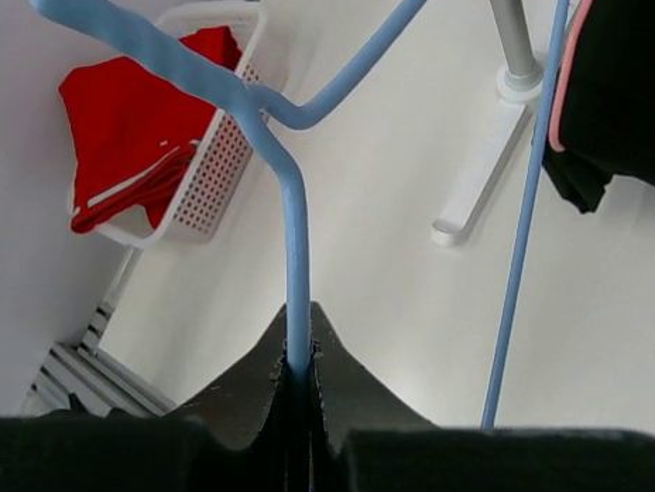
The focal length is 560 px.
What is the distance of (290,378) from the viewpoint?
93 millimetres

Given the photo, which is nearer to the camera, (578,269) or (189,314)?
(578,269)

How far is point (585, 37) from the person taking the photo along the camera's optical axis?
0.267m

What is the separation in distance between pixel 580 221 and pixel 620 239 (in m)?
0.037

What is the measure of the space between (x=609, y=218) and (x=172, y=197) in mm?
498

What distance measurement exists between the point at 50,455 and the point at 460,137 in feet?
1.957

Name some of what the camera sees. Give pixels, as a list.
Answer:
- pink hanger (566, 62)

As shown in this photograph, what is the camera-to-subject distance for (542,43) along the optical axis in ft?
1.826

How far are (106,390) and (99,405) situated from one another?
0.068ft

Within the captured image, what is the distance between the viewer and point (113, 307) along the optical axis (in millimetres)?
847

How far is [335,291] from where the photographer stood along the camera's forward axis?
2.018 ft

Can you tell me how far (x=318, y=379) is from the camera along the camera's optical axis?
94 mm

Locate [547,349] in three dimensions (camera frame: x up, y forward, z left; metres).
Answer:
(-0.089, 0.479, -0.188)

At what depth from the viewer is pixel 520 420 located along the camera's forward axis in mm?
473

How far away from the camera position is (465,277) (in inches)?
21.23

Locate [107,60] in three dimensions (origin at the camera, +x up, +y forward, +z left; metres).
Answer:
(0.282, 0.822, 0.334)

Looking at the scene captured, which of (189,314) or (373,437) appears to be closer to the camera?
(373,437)

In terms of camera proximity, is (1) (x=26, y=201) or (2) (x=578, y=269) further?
(1) (x=26, y=201)
